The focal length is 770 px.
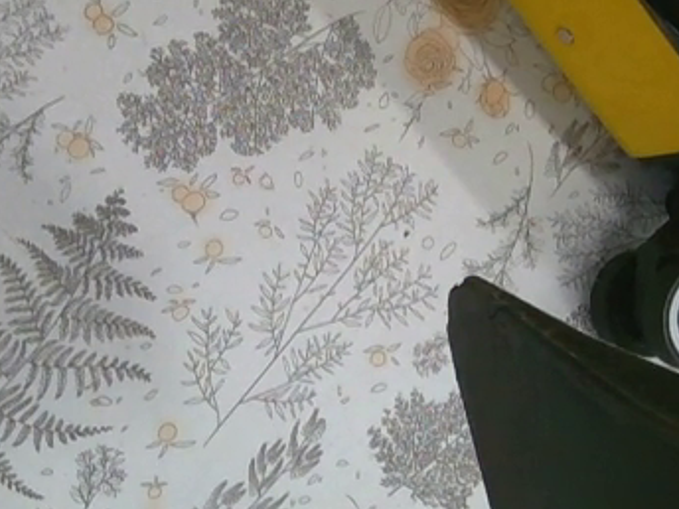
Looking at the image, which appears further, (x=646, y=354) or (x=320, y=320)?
(x=646, y=354)

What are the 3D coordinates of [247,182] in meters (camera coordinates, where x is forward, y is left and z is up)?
(0.369, 0.045, 0.035)

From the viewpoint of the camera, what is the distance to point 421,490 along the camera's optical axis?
393 mm

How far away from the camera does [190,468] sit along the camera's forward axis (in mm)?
361

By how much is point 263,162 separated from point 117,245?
0.266ft

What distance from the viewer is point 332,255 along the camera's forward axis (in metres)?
0.38

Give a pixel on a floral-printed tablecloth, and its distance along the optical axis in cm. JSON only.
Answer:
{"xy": [188, 64], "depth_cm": 36.1}

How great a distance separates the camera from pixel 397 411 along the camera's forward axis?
390 mm

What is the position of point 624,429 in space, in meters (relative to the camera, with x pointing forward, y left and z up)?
(0.090, -0.031, -0.019)

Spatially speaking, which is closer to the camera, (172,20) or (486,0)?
(172,20)

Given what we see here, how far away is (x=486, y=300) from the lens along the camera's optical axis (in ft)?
0.44

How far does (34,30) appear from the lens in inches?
13.41

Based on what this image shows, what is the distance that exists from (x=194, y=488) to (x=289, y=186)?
0.15 meters

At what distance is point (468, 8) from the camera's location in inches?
15.86

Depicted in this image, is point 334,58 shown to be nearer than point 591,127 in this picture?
Yes

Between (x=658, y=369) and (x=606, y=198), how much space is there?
336 millimetres

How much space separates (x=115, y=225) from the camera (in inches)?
13.84

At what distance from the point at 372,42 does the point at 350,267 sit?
114 millimetres
